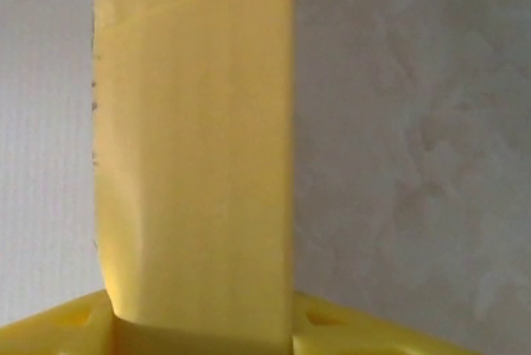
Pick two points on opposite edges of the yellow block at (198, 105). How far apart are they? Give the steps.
Physical span: about 2.7 cm
Endpoints: (97, 105), (291, 105)
Apparent span = 291 - 97 = 194 px
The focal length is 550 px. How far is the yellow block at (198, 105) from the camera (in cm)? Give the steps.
Distance from the camera = focal length * physical span / apparent span = 550 * 2.7 / 194 = 7.7 cm
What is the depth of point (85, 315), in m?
0.081
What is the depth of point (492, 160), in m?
0.220
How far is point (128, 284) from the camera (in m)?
0.076
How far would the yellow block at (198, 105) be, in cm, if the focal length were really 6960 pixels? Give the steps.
Distance from the camera = focal length * physical span / apparent span = 6960 * 2.7 / 194 = 96.9 cm
